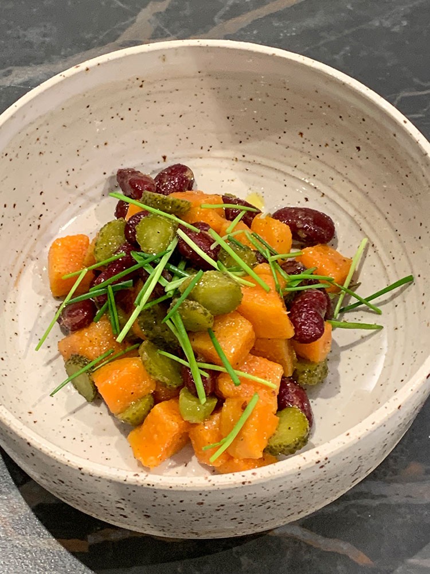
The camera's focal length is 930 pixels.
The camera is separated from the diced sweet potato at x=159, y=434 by 25.2 centimetres.
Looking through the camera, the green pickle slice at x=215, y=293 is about 24.7 centimetres away.
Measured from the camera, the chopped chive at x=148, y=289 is 25.4 centimetres away.
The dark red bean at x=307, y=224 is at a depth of 28.7 centimetres.
